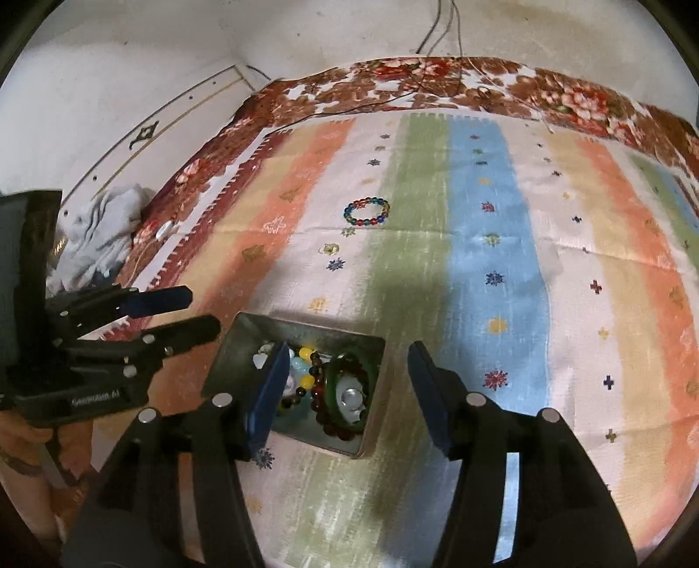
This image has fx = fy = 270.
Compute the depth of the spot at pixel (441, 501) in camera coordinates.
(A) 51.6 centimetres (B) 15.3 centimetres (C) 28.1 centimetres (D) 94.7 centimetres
B
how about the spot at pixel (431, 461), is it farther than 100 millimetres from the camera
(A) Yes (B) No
A
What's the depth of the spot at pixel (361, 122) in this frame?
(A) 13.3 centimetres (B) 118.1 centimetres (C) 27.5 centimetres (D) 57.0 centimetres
D
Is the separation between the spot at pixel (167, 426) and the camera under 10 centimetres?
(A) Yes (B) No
A
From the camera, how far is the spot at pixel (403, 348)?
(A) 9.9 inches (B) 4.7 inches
A
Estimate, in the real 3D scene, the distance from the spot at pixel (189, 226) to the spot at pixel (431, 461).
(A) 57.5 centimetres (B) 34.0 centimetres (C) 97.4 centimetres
A
